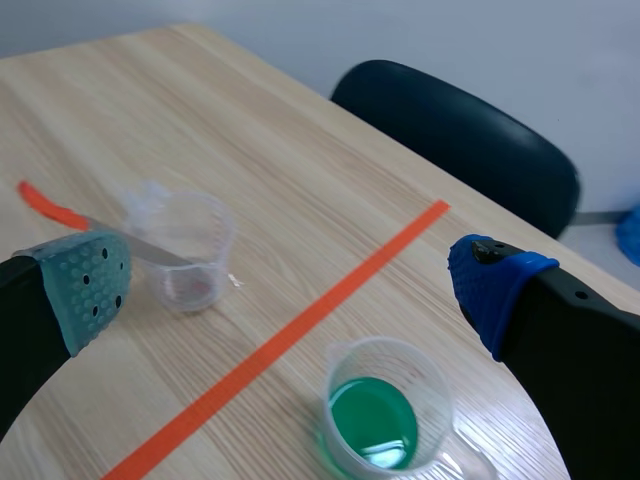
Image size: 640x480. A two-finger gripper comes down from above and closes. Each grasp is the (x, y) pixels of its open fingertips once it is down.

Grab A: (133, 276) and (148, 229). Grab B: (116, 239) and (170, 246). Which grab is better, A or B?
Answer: B

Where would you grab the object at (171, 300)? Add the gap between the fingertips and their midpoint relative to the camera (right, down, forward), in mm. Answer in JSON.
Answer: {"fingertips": [[119, 257], [168, 249]], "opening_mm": 42, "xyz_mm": [-165, 14, 353]}

